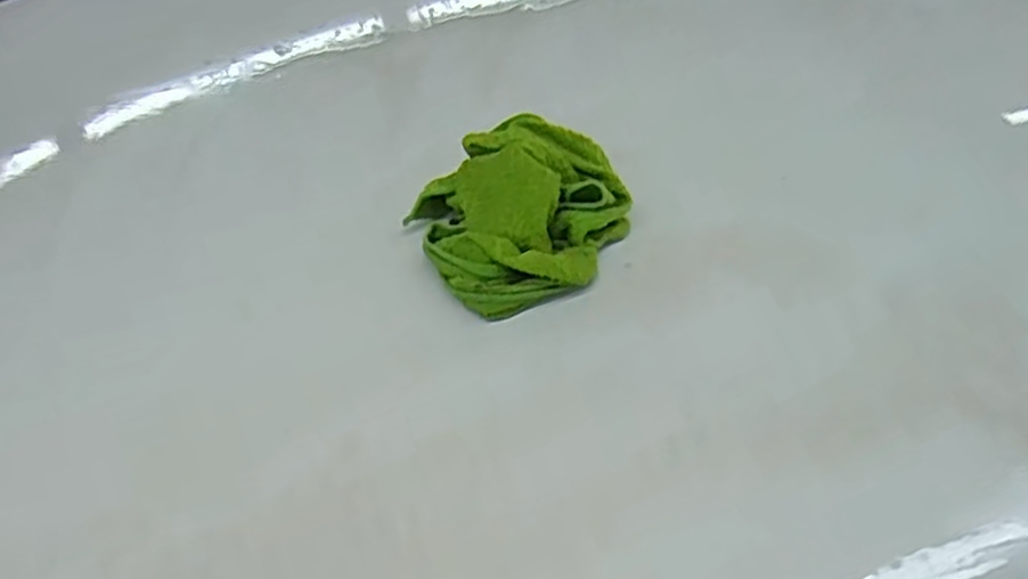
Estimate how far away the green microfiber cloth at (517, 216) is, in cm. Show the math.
Edges: (436, 271), (606, 154)
Actual size ~ 11.1 cm
Size in pixels = sqrt((606 - 436)**2 + (271 - 154)**2) = 206 px
Focal length ~ 820 px
Distance = focal length * actual size / size in pixels = 820 * 11.1 / 206 = 44.2 cm
